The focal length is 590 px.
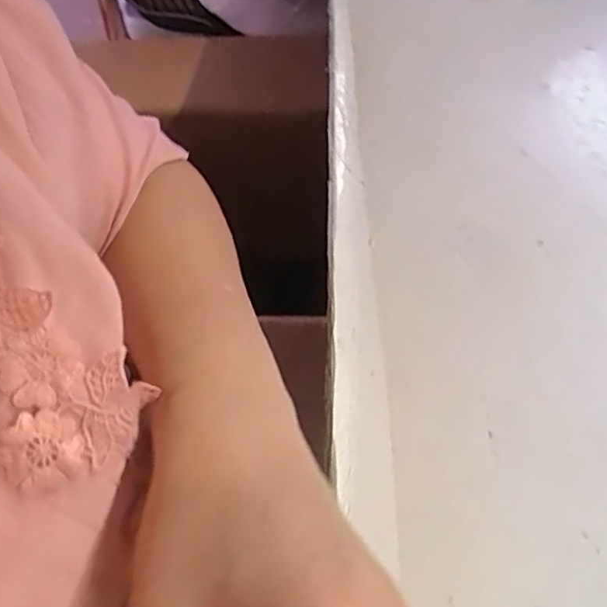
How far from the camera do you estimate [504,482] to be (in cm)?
25.5

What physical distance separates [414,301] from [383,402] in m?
0.065

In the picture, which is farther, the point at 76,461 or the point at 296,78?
the point at 296,78

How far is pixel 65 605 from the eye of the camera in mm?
174

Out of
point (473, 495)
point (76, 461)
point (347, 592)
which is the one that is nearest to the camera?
point (347, 592)

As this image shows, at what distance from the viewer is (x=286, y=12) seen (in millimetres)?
1027

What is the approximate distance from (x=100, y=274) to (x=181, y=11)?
1075mm

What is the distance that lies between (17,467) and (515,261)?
273mm

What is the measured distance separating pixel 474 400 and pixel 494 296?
0.067 m

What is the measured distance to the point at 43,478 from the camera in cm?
17.7

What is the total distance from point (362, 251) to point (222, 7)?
2.951 feet

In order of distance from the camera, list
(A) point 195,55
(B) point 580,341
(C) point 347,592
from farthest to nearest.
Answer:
1. (A) point 195,55
2. (B) point 580,341
3. (C) point 347,592

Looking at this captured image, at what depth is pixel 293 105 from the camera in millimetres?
1012

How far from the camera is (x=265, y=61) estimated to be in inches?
40.64

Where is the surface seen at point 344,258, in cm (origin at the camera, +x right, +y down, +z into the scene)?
(2.4, -2.6, 34.2)

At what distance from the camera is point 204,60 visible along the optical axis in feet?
3.597

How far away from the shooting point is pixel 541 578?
228 mm

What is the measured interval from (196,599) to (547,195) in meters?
0.332

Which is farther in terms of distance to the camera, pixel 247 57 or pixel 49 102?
pixel 247 57

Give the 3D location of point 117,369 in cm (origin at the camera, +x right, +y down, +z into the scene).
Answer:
(-6.0, 2.1, 19.0)

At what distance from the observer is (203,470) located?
0.565 feet

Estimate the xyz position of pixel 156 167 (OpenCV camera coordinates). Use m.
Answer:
(-0.077, -0.072, 0.306)

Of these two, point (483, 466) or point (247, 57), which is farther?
point (247, 57)
